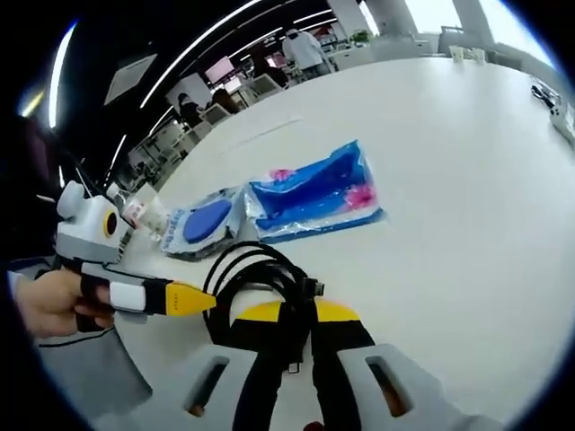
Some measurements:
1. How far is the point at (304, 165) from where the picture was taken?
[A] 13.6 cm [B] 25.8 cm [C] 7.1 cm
B
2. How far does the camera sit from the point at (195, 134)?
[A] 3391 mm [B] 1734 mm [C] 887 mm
A
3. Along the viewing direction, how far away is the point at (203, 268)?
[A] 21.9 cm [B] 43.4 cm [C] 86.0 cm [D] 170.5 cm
A
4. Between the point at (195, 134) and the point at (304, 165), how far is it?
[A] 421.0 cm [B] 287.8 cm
A
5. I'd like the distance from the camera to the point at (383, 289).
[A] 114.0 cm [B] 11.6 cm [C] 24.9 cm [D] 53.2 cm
B
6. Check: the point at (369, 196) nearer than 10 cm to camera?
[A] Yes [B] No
B
